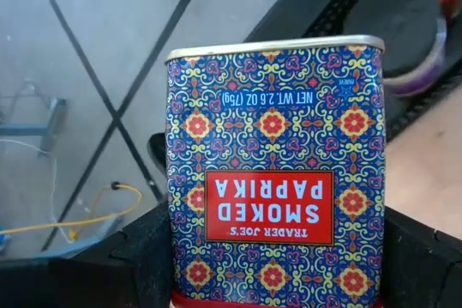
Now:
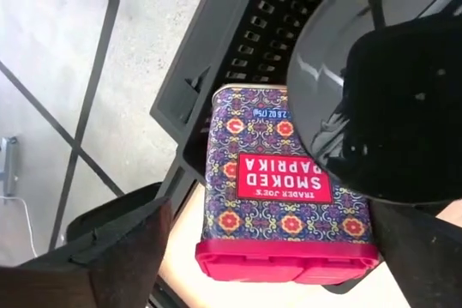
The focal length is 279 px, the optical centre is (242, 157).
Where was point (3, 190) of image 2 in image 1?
[40, 145]
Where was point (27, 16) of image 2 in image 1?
out of view
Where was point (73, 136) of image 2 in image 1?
[116, 109]
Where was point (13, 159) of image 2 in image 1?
[57, 118]
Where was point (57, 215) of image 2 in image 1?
[81, 179]
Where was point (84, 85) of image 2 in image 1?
[140, 65]
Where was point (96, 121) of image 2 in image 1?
[141, 99]
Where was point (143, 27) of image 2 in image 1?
[207, 25]
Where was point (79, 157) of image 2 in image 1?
[116, 129]
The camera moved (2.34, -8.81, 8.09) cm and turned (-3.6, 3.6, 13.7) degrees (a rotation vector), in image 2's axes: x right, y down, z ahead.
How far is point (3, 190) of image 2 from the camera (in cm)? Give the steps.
Same point in image 1: (40, 145)
Lens distortion: small
With the camera's turn undone = (40, 145) rotated by (3.6, -3.6, -13.7) degrees = (13, 179)
Shift in y = 179 - 190 = -11 px
Pixels from centre = 179 - 157 = 22 px
Depth = (focal length · move down - pixels from centre · move ahead) / shift = (279 · (-8.81) - 22 · 8.09) / (-11) = (-2457.99 - 177.98) / (-11) = -2635.97 / (-11) = 239.6 cm
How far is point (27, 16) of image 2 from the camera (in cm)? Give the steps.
Same point in image 1: out of view, so can't triangulate
Depth by eye ≈ 163.7 cm
